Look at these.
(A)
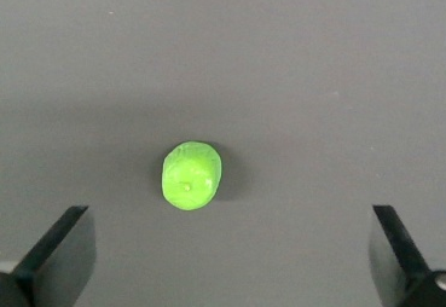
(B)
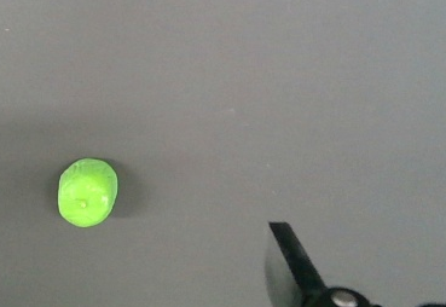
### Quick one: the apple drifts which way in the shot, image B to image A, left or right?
right

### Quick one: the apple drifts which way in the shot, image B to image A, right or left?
right

